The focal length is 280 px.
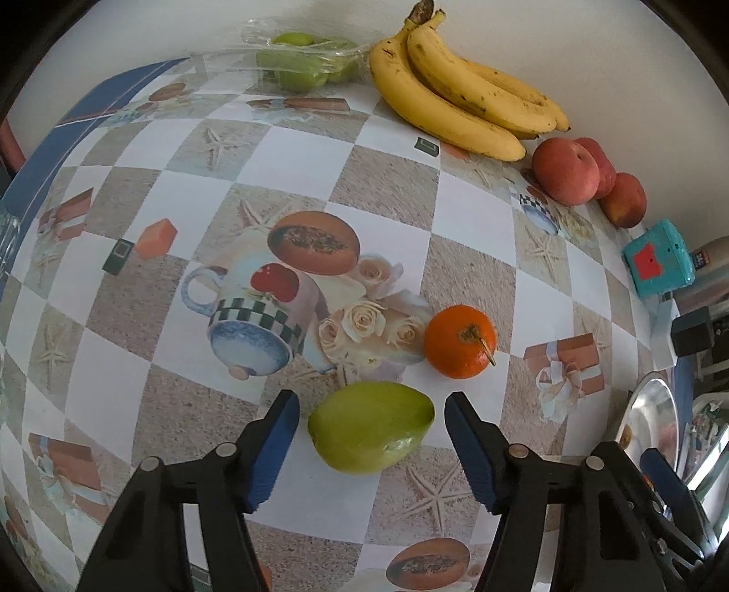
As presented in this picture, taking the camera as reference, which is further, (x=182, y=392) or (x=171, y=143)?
(x=171, y=143)

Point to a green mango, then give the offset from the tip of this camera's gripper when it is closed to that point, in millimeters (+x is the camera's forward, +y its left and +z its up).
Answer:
(372, 426), offset (-30, -1, -5)

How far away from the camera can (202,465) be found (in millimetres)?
62

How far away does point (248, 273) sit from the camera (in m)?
0.140

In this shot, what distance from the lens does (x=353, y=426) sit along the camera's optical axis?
9.9 centimetres

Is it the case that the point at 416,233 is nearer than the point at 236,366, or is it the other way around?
the point at 236,366

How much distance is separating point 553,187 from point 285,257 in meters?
0.249

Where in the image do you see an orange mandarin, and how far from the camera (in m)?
(459,343), 0.122 m

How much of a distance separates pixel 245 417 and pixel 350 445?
58 mm

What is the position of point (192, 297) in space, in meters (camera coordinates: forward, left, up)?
(0.130, 0.096, 0.013)

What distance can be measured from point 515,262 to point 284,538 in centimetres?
22.4

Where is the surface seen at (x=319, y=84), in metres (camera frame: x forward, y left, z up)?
(0.186, 0.046, 0.217)

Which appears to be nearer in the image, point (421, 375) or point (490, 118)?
point (421, 375)

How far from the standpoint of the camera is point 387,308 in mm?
151

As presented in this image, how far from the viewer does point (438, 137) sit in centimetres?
20.2

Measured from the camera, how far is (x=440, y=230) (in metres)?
0.171

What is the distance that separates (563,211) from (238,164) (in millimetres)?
295

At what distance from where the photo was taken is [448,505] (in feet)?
0.418

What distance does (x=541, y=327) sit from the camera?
0.556 feet
